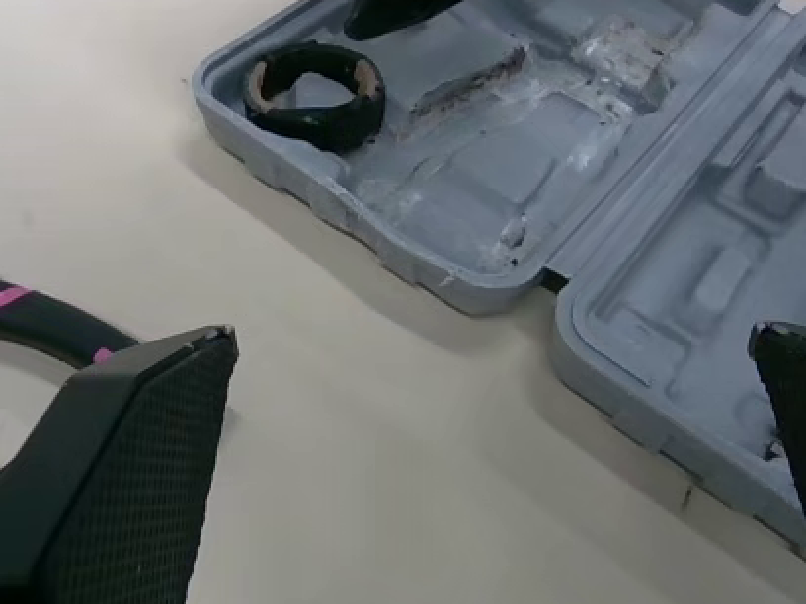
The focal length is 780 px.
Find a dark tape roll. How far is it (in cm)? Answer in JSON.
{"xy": [334, 129], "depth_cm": 22.5}
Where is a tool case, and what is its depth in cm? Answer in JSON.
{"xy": [617, 129], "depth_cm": 25.5}
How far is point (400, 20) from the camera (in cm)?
19.2
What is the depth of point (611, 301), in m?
0.208
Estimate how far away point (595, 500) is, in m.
0.187
